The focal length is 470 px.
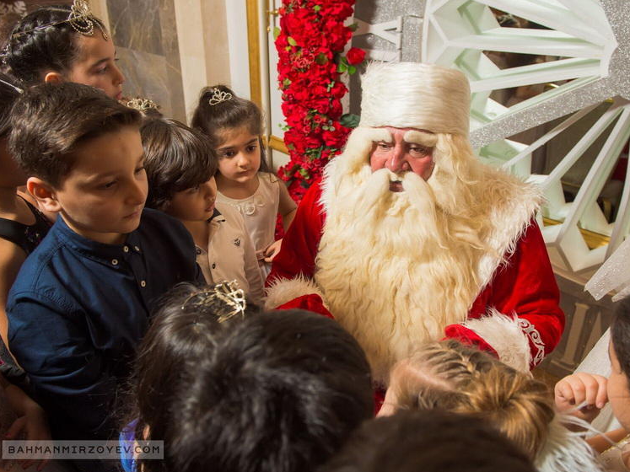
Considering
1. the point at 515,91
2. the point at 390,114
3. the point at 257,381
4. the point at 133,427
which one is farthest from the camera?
the point at 515,91

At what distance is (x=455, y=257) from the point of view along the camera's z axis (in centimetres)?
164

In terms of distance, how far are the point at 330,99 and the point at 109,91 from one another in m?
1.45

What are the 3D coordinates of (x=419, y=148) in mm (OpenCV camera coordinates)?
(367, -306, 1640)

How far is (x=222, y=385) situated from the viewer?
0.70 meters

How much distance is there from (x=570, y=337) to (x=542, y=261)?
1214mm

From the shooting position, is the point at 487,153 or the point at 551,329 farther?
the point at 487,153

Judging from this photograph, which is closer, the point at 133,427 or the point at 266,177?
the point at 133,427

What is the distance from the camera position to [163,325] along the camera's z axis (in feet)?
3.10

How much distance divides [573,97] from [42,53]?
7.71ft

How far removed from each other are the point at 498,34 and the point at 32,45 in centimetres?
218

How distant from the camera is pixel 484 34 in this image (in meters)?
2.45

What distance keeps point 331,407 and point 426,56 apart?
2326mm

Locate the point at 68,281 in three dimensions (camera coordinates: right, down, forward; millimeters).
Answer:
(-628, 115, 1206)

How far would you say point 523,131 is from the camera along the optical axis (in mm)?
2381

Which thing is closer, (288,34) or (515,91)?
(515,91)

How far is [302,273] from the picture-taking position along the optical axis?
1.94 metres

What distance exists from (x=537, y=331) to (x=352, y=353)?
106 cm

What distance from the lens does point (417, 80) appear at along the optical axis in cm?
155

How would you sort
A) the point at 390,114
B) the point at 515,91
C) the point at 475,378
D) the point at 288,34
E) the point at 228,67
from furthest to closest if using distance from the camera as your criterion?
the point at 228,67
the point at 288,34
the point at 515,91
the point at 390,114
the point at 475,378

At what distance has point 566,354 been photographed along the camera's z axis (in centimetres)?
266

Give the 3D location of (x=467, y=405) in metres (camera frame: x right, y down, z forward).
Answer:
(0.28, 0.31, 0.84)

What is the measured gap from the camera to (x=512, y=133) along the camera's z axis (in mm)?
2351
